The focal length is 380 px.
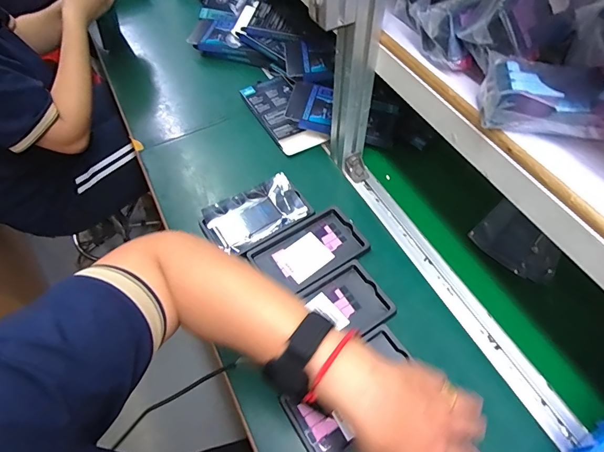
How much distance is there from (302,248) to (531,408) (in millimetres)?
340

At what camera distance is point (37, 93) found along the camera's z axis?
2.100 feet

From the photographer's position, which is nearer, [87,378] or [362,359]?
[87,378]

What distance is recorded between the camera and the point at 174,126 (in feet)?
2.307

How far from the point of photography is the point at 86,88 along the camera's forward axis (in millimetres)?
709

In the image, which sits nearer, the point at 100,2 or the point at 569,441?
the point at 569,441

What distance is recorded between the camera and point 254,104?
704mm

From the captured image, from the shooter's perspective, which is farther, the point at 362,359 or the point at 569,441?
the point at 569,441

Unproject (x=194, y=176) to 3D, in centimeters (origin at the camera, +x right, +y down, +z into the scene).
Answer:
(-18.3, -8.4, 63.6)

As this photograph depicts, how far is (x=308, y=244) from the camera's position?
55.9cm

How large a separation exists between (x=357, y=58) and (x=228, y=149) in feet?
0.930

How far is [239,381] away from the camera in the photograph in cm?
43.9

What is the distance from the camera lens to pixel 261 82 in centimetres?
74.4

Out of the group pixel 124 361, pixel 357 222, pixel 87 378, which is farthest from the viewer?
pixel 357 222

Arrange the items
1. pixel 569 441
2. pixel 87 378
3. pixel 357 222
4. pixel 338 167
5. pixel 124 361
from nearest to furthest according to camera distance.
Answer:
pixel 87 378 < pixel 124 361 < pixel 569 441 < pixel 357 222 < pixel 338 167

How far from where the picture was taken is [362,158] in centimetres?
63.3

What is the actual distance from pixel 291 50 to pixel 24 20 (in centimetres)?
61.5

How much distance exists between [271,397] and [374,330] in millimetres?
150

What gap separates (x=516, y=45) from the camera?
34.2cm

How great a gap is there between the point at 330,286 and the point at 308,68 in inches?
15.91

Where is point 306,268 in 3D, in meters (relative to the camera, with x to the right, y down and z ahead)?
(0.006, 0.061, 0.536)

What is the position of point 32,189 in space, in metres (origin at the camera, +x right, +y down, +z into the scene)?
(-0.575, -0.078, 0.801)

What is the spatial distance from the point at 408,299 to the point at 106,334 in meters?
0.377
